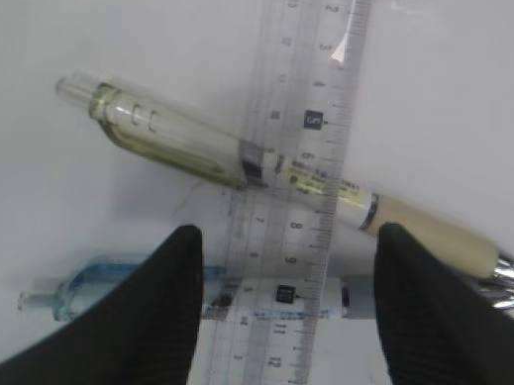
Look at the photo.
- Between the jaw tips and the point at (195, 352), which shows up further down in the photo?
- the point at (195, 352)
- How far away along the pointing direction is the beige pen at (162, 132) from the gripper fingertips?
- approximately 3.2 cm
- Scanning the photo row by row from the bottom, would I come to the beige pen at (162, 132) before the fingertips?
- no
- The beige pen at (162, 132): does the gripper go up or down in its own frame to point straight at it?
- up
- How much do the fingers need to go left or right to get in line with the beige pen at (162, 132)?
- left: 3.7 cm
